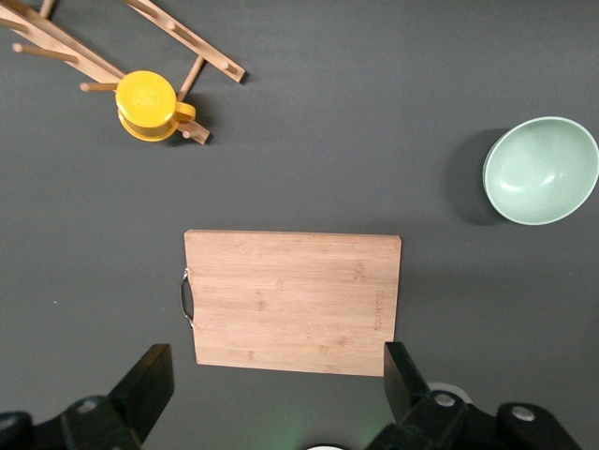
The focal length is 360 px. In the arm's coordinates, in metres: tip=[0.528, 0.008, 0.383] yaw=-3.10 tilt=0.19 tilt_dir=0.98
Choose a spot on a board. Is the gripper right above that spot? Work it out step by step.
Board: pixel (292, 301)
Going straight down, the gripper lands at: (325, 207)
Offset right in the image: about -0.052 m
Offset up in the image: about -0.149 m
Image right, in the arm's axes = (cos(yaw), sin(yaw)) = (cos(-3.10), sin(-3.10)) = (-0.999, -0.042)
Image up, in the arm's axes = (-sin(yaw), cos(yaw)) = (0.042, -0.999)
Move = offset right * image right + offset up * image up = -0.052 * (-0.999, -0.042) + (-0.149) * (0.042, -0.999) = (0.046, 0.151) m
New position = tip + move = (0.528, 0.008) + (0.046, 0.151) = (0.574, 0.159) m
Length of the move = sqrt(0.046^2 + 0.151^2) = 0.158 m
Lined up (within 0.02 m)? 0.158 >= 0.02, so no
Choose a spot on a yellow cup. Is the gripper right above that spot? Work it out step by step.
Yellow cup: pixel (151, 107)
Going straight down, the gripper lands at: (325, 207)
Offset right in the image: about -0.197 m
Offset up in the image: about 0.140 m
Image right, in the arm's axes = (cos(yaw), sin(yaw)) = (cos(-3.10), sin(-3.10)) = (-0.999, -0.042)
Image up, in the arm's axes = (-sin(yaw), cos(yaw)) = (0.042, -0.999)
Move = offset right * image right + offset up * image up = -0.197 * (-0.999, -0.042) + 0.140 * (0.042, -0.999) = (0.203, -0.132) m
New position = tip + move = (0.528, 0.008) + (0.203, -0.132) = (0.731, -0.124) m
Length of the move = sqrt(0.203^2 + (-0.132)^2) = 0.242 m
Lined up (within 0.02 m)? 0.242 >= 0.02, so no
